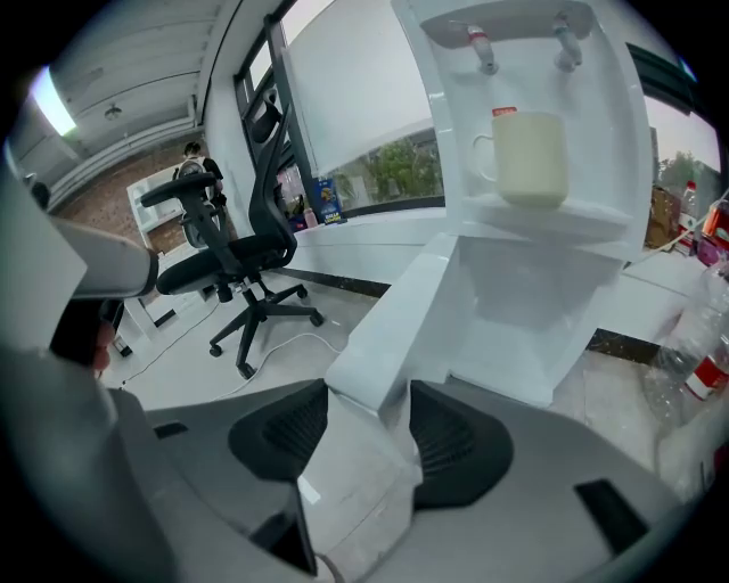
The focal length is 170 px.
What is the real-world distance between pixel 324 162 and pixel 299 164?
0.658 ft

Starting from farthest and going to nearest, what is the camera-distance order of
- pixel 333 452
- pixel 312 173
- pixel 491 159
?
pixel 312 173 → pixel 333 452 → pixel 491 159

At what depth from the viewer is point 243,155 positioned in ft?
4.586

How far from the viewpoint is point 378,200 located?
1.012 metres

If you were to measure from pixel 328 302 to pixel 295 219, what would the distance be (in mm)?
798

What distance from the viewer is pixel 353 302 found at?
3.028 ft

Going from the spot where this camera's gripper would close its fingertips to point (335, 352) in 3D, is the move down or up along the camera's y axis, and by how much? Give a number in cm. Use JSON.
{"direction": "down", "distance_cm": 17.3}

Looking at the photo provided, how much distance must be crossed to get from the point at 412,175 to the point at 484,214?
31.42 inches

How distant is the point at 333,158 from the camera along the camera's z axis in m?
1.011

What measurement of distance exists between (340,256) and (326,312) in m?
0.317

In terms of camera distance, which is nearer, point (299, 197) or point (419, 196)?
point (419, 196)

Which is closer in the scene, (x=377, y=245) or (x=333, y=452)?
(x=333, y=452)

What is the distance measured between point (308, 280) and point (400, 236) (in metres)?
0.968

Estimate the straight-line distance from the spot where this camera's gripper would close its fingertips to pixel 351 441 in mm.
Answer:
413

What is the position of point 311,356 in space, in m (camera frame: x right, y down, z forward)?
(-0.223, 0.251, 0.653)

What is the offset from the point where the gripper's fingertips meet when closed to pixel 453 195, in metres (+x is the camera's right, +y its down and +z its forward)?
(0.135, -0.200, 0.110)

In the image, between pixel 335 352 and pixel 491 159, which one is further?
pixel 335 352

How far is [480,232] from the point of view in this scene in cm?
21.8

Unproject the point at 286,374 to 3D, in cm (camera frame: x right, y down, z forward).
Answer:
(-31.5, 31.1, 60.3)

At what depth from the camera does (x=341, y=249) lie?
35.46 inches

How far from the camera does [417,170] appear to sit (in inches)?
29.79

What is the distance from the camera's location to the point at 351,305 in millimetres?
904

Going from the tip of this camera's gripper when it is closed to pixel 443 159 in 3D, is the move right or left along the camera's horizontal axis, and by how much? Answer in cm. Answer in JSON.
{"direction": "right", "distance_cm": 11.7}

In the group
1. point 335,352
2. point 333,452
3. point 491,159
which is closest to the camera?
point 491,159

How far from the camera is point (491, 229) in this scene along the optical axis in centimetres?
20.4

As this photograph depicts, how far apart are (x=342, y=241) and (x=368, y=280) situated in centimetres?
24.4

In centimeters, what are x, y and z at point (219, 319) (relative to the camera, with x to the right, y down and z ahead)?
(-122.9, 20.3, 116.3)
